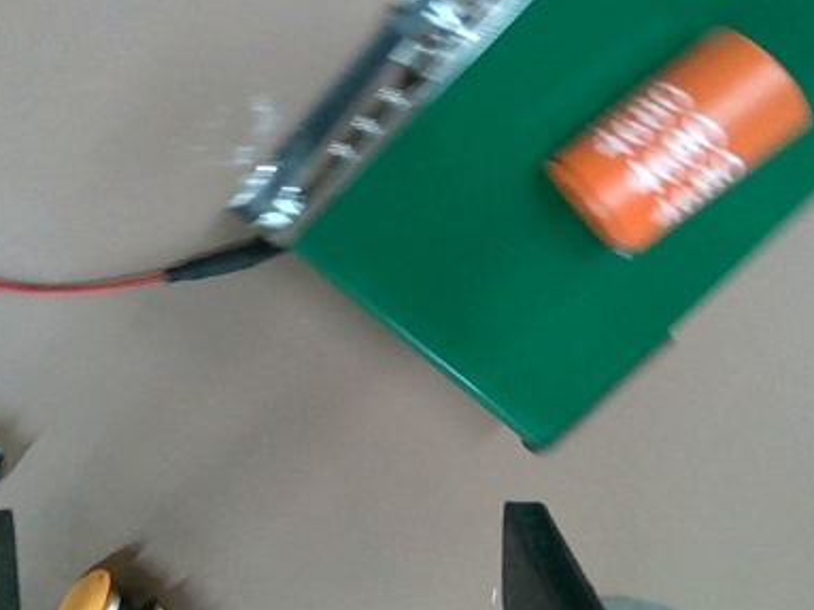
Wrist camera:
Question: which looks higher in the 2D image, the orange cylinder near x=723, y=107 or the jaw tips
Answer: the orange cylinder near x=723, y=107

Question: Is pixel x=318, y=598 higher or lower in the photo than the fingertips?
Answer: lower

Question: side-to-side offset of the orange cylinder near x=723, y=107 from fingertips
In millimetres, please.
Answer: right by 155mm

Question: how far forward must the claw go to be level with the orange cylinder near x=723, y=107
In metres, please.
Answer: ~0.137m

